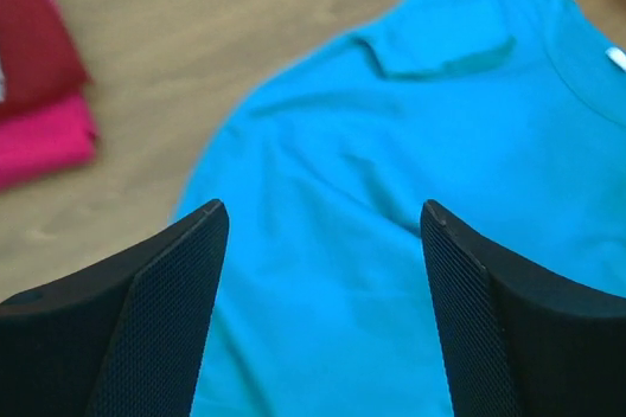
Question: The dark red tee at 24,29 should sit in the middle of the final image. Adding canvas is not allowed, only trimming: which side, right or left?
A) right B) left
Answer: A)

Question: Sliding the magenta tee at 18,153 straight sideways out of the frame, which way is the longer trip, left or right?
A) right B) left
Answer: A)

